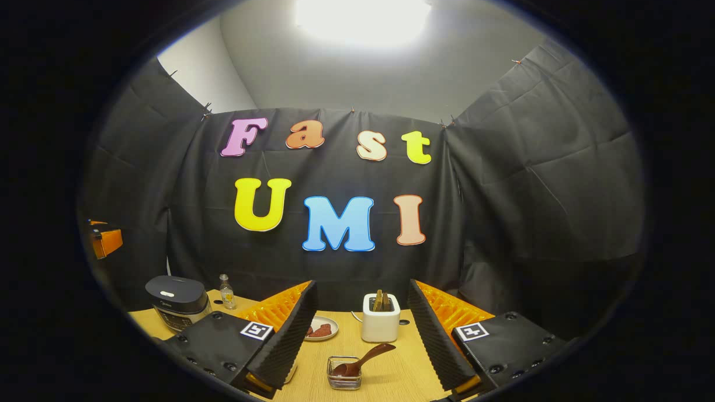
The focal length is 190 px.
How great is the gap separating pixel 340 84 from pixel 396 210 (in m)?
2.503

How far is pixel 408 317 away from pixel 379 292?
285mm

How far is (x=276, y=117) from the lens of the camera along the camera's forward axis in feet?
3.788

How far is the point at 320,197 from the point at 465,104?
283.3 centimetres

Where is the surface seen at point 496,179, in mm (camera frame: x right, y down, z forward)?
(672, -125, 717)

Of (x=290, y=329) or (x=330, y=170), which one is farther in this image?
(x=330, y=170)

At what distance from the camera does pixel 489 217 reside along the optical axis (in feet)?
2.453

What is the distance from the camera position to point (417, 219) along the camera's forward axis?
1004 mm

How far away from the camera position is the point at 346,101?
2.684 m

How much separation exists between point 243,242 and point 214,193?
407 mm

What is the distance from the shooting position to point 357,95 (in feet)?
8.298

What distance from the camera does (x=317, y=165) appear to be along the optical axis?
1.056 meters

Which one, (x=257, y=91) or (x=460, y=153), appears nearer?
(x=460, y=153)

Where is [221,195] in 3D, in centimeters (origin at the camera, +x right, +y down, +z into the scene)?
(-83.1, -4.3, 91.7)

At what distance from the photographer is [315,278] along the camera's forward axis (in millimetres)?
873

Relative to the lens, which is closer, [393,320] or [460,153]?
[393,320]

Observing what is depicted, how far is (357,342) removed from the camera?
486 mm

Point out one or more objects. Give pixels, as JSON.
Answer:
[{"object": "dark spoon", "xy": [347, 370]}]
